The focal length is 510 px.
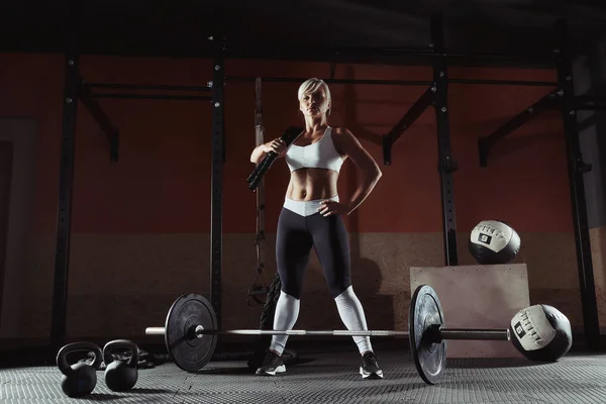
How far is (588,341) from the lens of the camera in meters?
3.37

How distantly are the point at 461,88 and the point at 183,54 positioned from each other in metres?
2.50

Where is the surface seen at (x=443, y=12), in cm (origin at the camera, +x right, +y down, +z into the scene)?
(102, -137, 371)

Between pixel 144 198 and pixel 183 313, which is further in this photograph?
pixel 144 198

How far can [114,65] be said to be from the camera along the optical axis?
4.41 m

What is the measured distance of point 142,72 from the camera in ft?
14.5

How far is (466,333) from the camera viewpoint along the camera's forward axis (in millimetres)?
1995

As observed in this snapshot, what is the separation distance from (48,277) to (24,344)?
0.53m

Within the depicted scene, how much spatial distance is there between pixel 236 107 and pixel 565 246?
10.2ft

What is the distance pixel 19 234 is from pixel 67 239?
1.19 meters

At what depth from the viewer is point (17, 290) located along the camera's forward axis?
13.1ft

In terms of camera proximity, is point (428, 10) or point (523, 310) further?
point (428, 10)

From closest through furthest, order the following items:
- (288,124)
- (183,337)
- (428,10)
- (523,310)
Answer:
(523,310) → (183,337) → (428,10) → (288,124)

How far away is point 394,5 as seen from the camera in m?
3.65

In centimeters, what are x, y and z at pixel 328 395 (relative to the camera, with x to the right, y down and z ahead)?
(10, 75, 198)

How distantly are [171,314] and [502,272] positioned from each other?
193cm

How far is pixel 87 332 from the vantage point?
4.03m

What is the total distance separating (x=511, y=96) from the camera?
469 centimetres

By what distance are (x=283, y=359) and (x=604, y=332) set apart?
2928 millimetres

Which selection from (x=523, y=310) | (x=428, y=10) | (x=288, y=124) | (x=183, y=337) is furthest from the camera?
(x=288, y=124)

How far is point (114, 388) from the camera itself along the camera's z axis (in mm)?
2102

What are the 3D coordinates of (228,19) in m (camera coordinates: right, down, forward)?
(-0.55, -1.36, 3.82)

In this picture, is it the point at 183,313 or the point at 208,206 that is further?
the point at 208,206
